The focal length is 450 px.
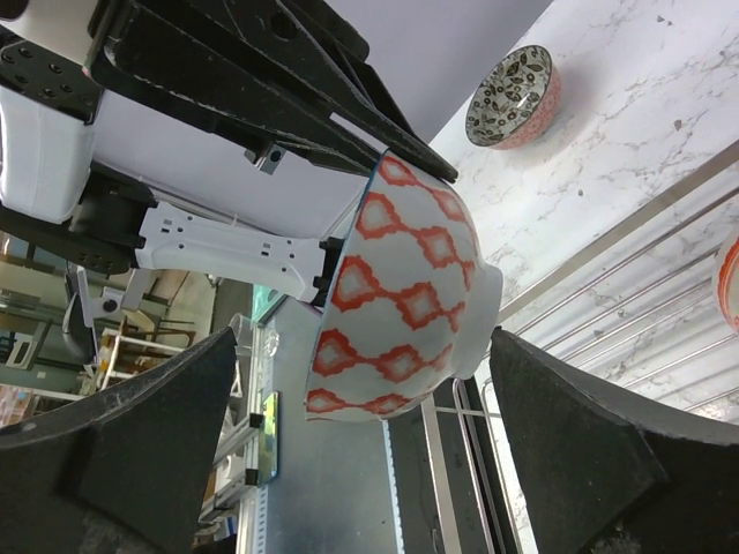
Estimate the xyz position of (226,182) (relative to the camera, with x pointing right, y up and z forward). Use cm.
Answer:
(-25.1, 17.0, 80.6)

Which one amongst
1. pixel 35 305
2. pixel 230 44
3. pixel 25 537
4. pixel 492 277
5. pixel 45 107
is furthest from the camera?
pixel 35 305

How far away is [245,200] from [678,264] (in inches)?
27.37

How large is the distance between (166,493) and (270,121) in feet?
0.41

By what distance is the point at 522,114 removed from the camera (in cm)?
52.9

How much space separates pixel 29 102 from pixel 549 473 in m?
0.34

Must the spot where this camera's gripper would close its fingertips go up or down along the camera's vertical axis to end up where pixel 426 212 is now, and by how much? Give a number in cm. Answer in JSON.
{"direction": "up", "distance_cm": 4.2}

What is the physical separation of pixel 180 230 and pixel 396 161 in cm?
37.8

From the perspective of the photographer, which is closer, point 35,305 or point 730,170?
point 730,170

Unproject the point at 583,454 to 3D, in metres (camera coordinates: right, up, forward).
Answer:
(0.042, -0.034, 0.086)

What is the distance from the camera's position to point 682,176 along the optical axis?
0.36 meters

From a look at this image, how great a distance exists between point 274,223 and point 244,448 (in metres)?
0.46

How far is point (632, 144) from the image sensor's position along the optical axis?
1.341 feet

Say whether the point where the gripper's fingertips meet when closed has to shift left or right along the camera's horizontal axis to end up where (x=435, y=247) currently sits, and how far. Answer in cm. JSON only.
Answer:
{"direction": "right", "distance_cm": 2.4}

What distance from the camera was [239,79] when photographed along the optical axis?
15.7 centimetres

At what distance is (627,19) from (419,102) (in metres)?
0.33

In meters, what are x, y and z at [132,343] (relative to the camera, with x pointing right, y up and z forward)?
(-2.120, -0.589, 4.045)

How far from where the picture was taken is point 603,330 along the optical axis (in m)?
0.38

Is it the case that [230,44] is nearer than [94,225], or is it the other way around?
[230,44]

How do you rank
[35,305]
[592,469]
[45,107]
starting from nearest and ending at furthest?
[592,469], [45,107], [35,305]

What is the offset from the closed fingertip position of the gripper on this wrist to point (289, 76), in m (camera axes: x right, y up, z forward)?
(-0.026, 0.092, 0.010)

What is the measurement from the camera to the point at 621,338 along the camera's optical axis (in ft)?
1.19

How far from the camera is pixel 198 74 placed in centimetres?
15.2

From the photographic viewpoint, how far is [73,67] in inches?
9.49

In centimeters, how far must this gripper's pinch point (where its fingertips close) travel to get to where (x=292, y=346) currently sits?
76.8

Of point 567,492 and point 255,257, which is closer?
point 567,492

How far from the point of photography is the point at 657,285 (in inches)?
13.81
